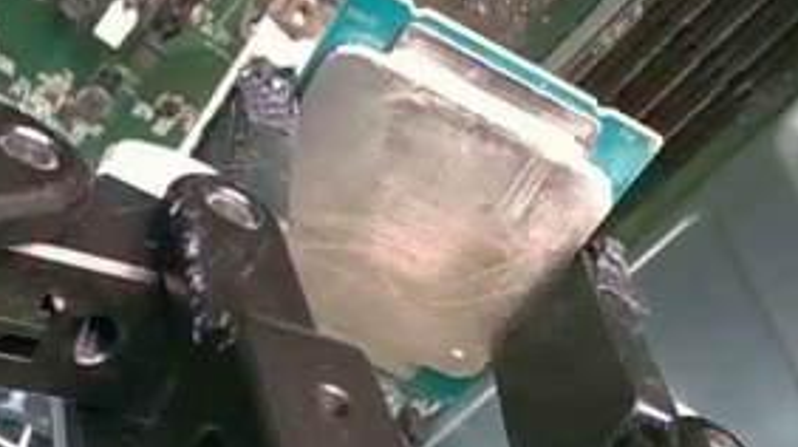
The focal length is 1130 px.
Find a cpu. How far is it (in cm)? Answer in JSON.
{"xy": [440, 210], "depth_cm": 14.5}
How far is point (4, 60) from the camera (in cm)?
28.5
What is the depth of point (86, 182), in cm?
10.8
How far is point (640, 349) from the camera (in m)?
0.135
